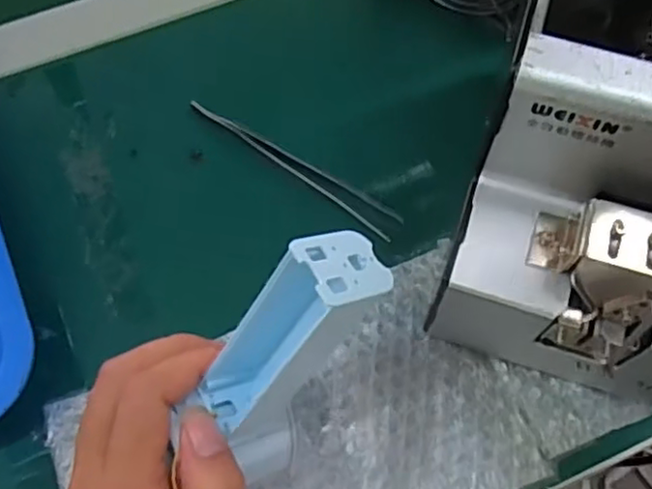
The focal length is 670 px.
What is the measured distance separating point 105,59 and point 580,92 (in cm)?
31.2

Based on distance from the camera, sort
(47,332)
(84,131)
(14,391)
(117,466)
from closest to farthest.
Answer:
(117,466), (14,391), (47,332), (84,131)

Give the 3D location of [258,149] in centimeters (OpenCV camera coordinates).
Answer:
(-4.0, -5.7, 40.6)

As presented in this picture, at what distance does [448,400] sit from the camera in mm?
334

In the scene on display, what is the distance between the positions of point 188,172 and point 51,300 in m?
0.105

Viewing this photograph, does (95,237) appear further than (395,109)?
No

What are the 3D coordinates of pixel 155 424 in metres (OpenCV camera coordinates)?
(-0.063, 0.067, 0.249)

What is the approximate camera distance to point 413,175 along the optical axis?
1.304 ft

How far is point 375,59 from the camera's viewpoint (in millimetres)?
441

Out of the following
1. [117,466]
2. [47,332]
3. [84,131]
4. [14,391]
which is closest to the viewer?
[117,466]

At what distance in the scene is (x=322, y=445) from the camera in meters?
0.325

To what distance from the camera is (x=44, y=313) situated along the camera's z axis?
348mm

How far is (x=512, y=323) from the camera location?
1.128 feet

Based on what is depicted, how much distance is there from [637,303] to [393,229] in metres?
0.142

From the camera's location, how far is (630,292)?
26.8 centimetres

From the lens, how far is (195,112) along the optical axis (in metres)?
0.414

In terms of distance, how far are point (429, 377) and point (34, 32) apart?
32.8 centimetres

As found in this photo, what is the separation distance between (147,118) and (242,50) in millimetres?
79

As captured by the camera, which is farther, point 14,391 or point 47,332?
point 47,332

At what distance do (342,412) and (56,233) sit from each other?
0.182 meters

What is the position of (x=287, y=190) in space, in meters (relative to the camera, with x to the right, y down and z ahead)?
(-0.022, -0.031, 0.393)

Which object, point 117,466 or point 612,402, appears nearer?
point 117,466

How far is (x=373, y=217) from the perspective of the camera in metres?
0.381
